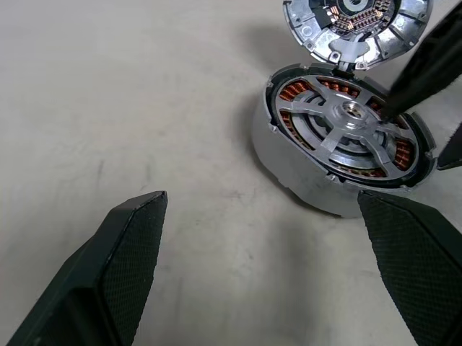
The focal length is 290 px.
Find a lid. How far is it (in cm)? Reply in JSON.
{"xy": [350, 34], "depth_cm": 16.8}
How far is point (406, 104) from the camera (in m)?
0.137
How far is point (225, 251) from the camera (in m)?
0.123
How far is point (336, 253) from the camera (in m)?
0.132
